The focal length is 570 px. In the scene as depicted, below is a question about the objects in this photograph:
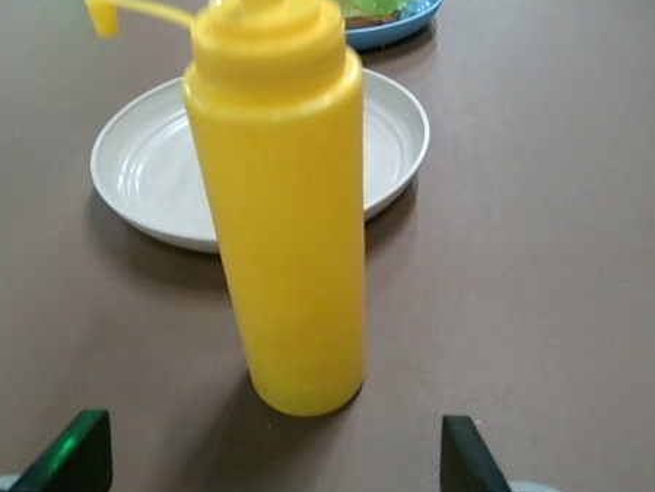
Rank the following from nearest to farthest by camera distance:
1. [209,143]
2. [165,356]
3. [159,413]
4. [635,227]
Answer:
[209,143] < [159,413] < [165,356] < [635,227]

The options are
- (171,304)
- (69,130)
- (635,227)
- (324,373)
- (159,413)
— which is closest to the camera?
(324,373)

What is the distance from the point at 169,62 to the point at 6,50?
0.171 metres

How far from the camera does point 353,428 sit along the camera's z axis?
0.218m

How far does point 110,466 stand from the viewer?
0.496 ft

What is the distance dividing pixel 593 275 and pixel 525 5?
14.36 inches

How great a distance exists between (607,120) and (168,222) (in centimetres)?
28.9

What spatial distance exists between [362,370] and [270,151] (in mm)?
116

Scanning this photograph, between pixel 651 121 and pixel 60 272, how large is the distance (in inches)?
14.68

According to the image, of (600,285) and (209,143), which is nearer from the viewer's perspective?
(209,143)

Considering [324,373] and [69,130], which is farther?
[69,130]

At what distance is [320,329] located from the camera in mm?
182

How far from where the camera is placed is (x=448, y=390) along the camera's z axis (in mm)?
228

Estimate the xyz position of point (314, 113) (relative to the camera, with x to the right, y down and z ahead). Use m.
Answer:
(-0.003, -0.031, 0.131)

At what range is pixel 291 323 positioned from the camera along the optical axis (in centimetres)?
17.9

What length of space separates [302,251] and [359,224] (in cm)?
2.0

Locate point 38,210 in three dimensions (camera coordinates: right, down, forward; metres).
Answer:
(-0.171, -0.021, 0.330)

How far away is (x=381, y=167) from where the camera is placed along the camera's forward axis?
0.326 m

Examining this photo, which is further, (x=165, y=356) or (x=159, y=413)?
(x=165, y=356)

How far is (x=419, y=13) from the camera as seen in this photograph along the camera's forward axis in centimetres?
45.7

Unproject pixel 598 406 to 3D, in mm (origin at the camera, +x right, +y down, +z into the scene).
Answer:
(104, 62, 220)

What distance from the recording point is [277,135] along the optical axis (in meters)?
0.132

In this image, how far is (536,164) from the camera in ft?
1.113
